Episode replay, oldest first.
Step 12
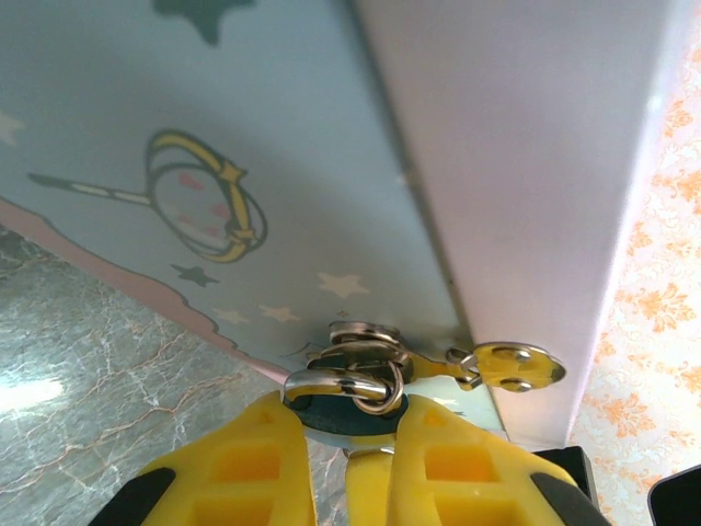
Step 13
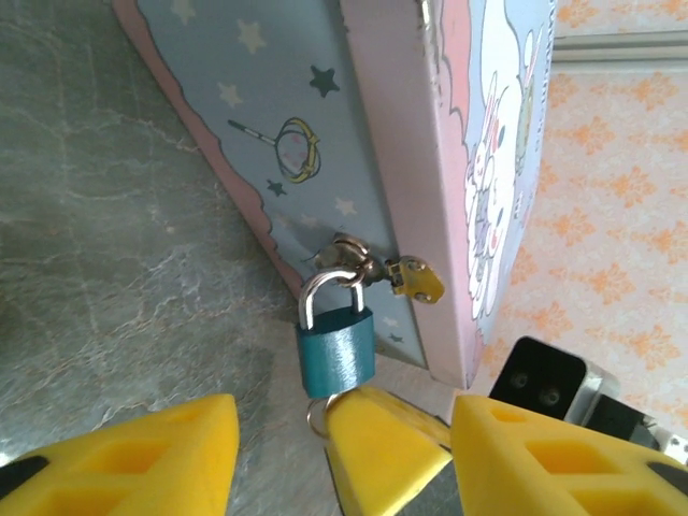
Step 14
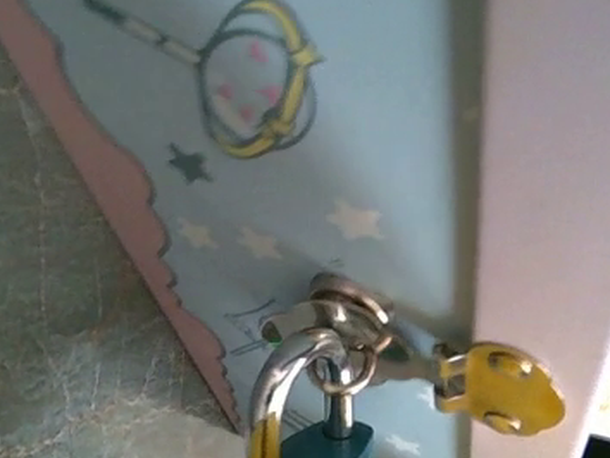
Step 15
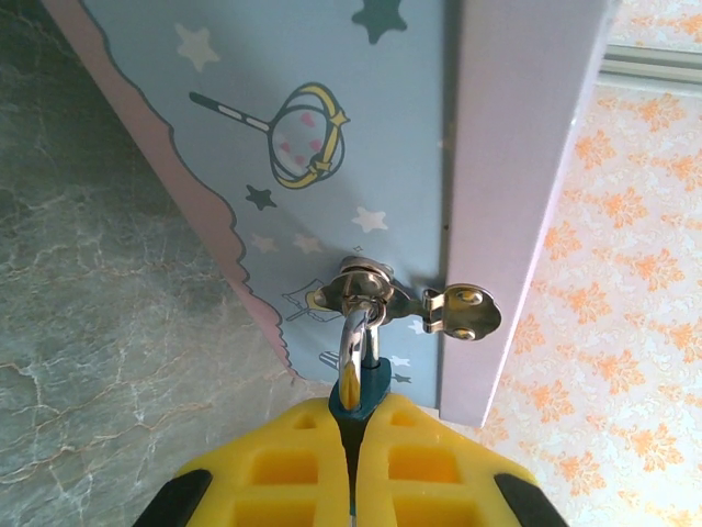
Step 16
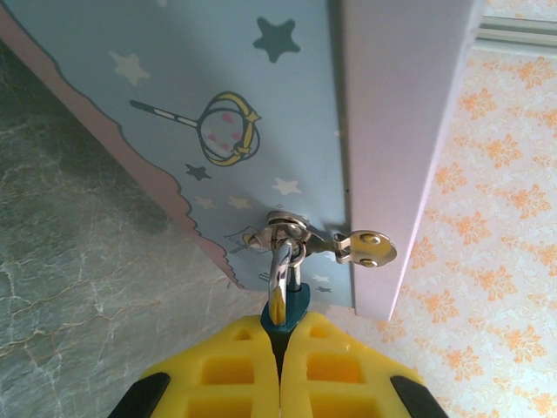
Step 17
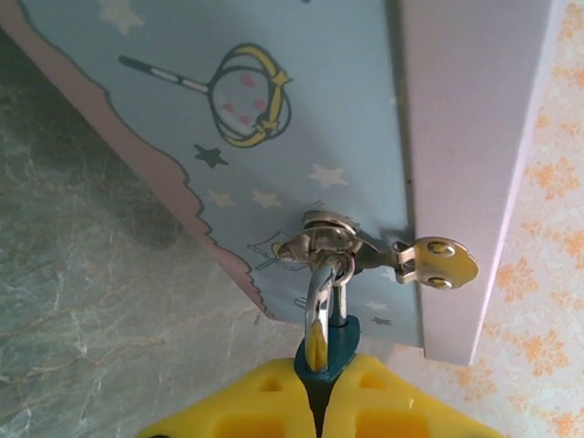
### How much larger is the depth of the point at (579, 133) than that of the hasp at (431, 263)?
That's about 49.3 cm.

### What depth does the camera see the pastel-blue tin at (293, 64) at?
It's 5.9 cm away.

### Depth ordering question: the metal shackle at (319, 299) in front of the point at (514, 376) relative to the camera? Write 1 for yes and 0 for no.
1

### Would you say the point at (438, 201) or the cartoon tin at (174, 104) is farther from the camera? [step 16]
The point at (438, 201) lies farther out.

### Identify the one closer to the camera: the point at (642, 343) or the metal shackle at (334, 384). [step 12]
It looks like the metal shackle at (334, 384) is nearer.

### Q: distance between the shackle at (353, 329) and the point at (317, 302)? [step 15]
It's about 1.9 cm.

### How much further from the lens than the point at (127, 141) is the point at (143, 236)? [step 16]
Roughly 7.9 cm farther from the camera.

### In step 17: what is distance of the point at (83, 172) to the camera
The point at (83, 172) sits about 12.9 cm away.

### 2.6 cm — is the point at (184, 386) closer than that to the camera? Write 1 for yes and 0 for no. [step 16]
0

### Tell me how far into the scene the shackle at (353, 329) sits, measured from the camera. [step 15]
Maybe 8.1 cm.

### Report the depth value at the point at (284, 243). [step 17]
9.9 cm, roughly.

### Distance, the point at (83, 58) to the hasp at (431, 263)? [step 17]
Just about 6.8 cm.

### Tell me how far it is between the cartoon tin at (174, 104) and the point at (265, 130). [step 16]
About 1.8 cm.

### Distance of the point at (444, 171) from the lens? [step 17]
Maybe 6.7 cm.

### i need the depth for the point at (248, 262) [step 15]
9.8 cm from the camera.

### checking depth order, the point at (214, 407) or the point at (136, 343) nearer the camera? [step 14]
The point at (136, 343) is the nearer one.

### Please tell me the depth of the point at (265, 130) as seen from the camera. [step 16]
The point at (265, 130) sits about 6.5 cm away.

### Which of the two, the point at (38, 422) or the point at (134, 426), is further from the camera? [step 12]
The farther one is the point at (134, 426).

